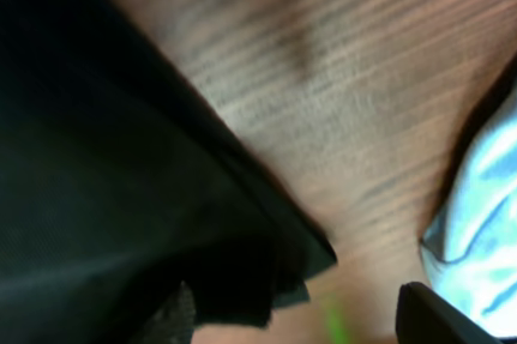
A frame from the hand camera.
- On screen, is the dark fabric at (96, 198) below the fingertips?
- no
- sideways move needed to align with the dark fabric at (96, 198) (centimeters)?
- left 5.9cm
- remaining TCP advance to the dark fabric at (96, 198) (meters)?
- about 0.029m
